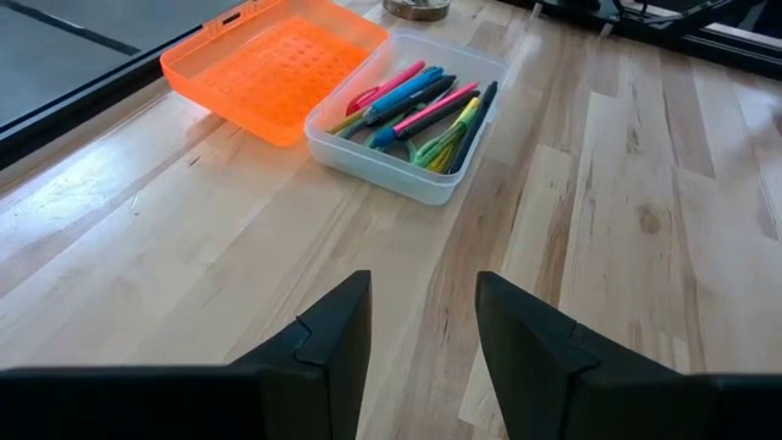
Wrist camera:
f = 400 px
[request] Is 18 centimetres more than the distance from the fingertips to the box seen at 409,122? Answer yes or no.
[reply] No
